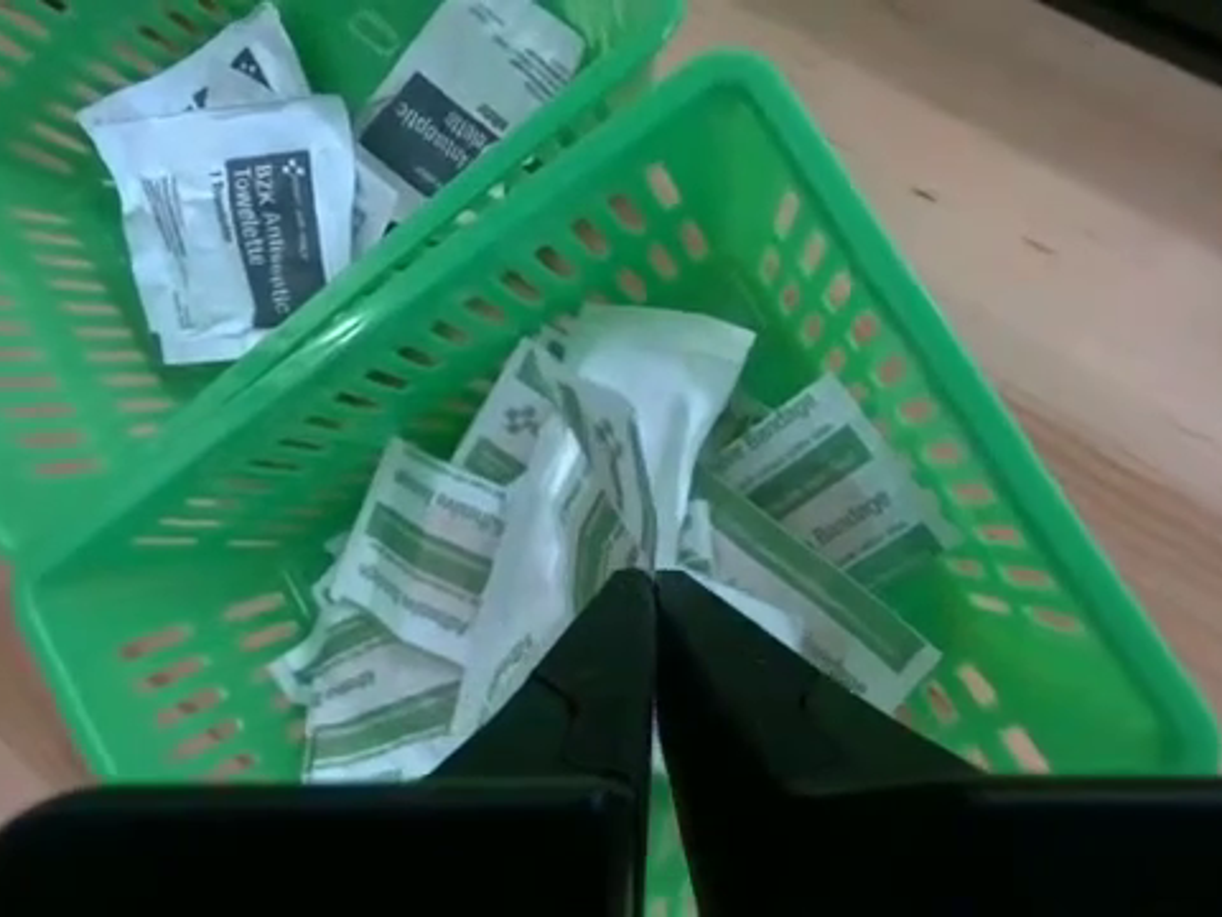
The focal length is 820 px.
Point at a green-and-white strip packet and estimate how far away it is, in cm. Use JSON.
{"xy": [810, 462], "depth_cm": 13.5}
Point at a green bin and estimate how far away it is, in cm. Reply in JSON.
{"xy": [698, 212], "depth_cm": 14.1}
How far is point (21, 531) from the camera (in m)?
0.15
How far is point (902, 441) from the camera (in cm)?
12.9
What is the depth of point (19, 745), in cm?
21.7
